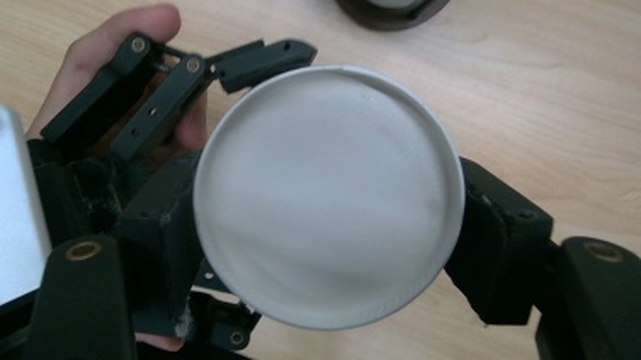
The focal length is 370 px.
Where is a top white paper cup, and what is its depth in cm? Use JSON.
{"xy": [330, 192], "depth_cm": 7.7}
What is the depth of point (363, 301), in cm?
7.7
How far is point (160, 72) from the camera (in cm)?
15.4
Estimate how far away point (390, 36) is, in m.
0.30
